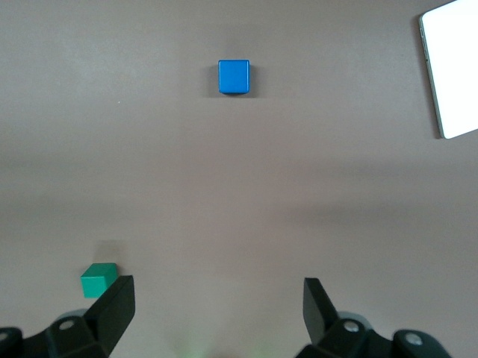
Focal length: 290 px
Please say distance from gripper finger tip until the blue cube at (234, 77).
about 0.370 m
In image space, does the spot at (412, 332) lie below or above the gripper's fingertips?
below
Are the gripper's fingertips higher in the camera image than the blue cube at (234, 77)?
no
